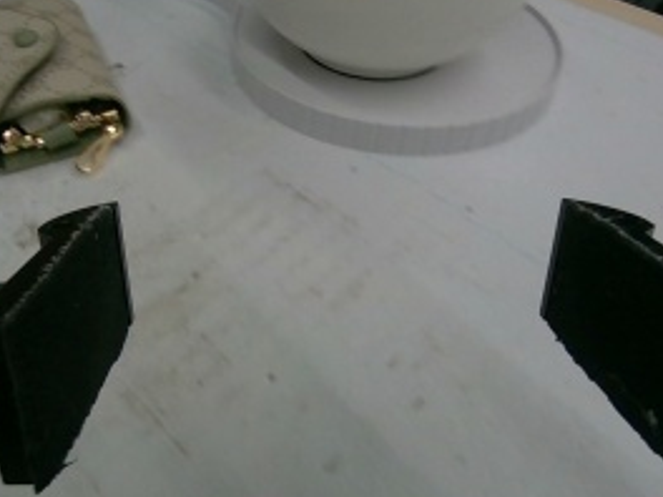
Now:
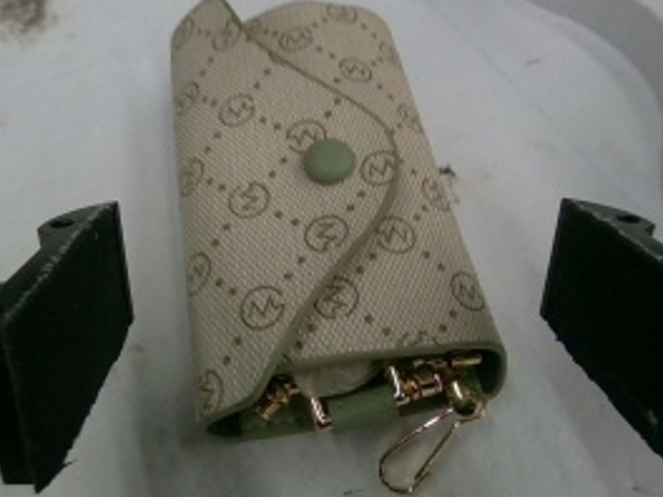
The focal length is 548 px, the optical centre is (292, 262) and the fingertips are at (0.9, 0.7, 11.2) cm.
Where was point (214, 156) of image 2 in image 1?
out of view
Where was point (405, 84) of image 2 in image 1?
[83, 22]
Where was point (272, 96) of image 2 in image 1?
out of view
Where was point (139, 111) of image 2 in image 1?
out of view
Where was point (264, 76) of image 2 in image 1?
out of view
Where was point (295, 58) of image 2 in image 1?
[12, 8]
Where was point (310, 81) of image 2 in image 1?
[17, 13]
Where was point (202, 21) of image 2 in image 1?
out of view
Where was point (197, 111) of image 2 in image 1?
out of view
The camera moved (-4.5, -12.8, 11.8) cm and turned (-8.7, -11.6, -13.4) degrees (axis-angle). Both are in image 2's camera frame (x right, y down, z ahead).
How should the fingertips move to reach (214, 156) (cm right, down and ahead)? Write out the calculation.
In image 1: out of view, so can't triangulate
Depth: about 11.7 cm
Right of the camera = (x - centre x) * depth / focal length = (214 - 292) * 11.7 / 548 = -1.7 cm
Down from the camera = (y - centre y) * depth / focal length = (156 - 262) * 11.7 / 548 = -2.3 cm
Offset = (right, down, depth) - fingertips = (-1.7, -2.3, 11.7) - (0.9, 0.7, 11.2) = (-2.6, -3.0, 0.5) cm
Between the fingers? no
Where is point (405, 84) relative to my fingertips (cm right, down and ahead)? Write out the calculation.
In image 1: (83, 22)
Lens distortion: small
With the camera's turn undone = (83, 22) rotated by (8.7, 11.6, 13.4) degrees = (262, -103)
Disparity in y = -103 - 84 = -187 px
Pixels from centre = -103 - 262 = -365 px
Depth = (focal length * move down - pixels from centre * move ahead) / disparity = (548 * (-12.8) - (-365) * 11.8) / (-187) = (-7014.4 - (-4307)) / (-187) = -2707.4 / (-187) = 14.5 cm
Right of the camera = (x - centre x) * depth / focal length = (405 - 292) * 14.5 / 548 = 3.0 cm
Down from the camera = (y - centre y) * depth / focal length = (84 - 262) * 14.5 / 548 = -4.7 cm
Offset = (right, down, depth) - fingertips = (3.0, -4.7, 14.5) - (0.9, 0.7, 11.2) = (2.1, -5.4, 3.3) cm
Between the fingers? no
